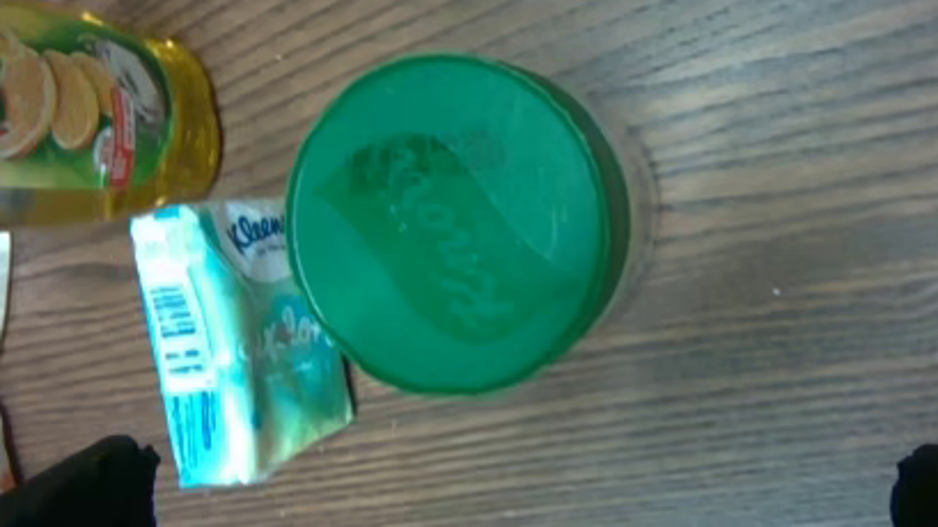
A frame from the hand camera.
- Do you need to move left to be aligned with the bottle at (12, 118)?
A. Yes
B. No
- A.
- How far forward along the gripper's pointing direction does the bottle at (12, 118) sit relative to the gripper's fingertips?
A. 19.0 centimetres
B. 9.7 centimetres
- B.
